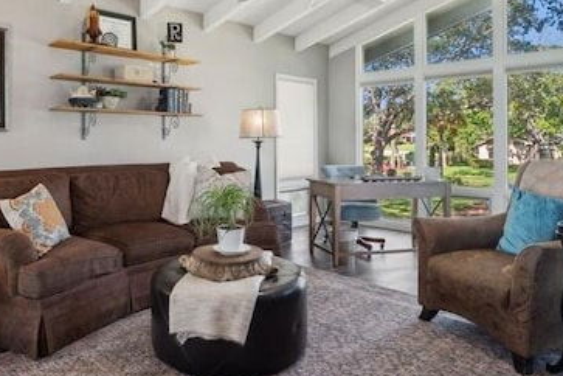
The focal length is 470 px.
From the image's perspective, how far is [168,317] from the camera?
239 centimetres

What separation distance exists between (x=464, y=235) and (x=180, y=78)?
3028 mm

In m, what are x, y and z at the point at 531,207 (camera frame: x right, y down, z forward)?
(1.42, 0.09, 2.97)

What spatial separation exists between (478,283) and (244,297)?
4.38 ft

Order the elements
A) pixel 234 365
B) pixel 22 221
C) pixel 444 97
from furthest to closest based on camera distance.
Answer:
pixel 444 97 > pixel 22 221 > pixel 234 365

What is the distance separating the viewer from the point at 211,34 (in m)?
5.05

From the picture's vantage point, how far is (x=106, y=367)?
2.49 metres

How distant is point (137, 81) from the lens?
162 inches

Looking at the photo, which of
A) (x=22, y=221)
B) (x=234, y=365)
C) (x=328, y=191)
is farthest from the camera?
(x=328, y=191)

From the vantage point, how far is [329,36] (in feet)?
20.3

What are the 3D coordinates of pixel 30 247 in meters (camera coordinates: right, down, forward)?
(-1.44, 0.34, 2.61)

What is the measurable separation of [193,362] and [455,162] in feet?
14.2

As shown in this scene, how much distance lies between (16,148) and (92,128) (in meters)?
0.70

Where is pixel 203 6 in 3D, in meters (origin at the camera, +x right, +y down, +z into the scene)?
(-0.82, -1.91, 4.76)

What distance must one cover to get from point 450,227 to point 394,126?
10.5 ft

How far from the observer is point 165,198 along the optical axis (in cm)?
409

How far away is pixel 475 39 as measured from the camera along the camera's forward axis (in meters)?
5.42

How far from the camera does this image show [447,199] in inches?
199

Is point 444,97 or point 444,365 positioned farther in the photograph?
point 444,97

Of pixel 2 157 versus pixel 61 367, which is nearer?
pixel 61 367

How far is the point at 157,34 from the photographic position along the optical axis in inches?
177

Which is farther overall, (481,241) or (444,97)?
(444,97)

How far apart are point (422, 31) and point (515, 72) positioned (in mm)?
1131
